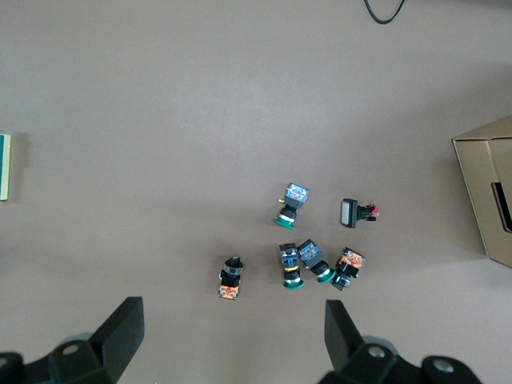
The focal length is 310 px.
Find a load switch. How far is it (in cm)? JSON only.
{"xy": [4, 166], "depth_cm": 55.5}
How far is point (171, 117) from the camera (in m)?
0.56
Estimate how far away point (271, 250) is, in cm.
59.1
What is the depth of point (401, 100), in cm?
55.7
